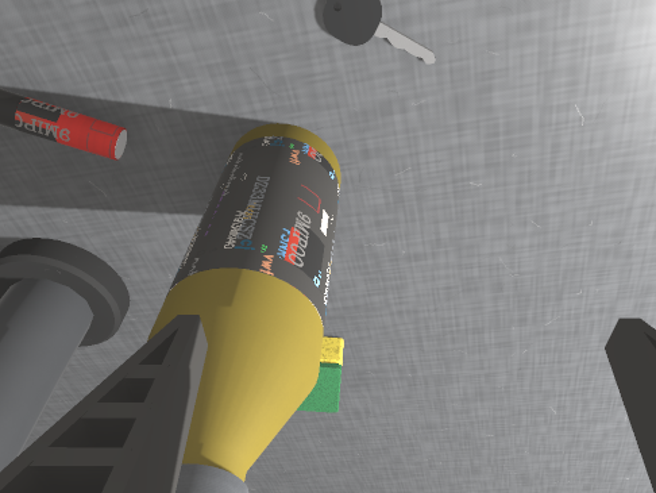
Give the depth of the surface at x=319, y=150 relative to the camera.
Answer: 278 millimeters
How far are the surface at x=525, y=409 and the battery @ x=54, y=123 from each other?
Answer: 408 millimeters
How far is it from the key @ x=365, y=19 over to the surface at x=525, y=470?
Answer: 461 millimeters
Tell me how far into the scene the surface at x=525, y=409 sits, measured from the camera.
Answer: 437 millimeters
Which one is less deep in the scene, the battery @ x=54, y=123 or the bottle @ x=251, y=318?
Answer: the bottle
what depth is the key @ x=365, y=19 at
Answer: 242 millimeters
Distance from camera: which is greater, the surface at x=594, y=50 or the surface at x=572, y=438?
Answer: the surface at x=572, y=438
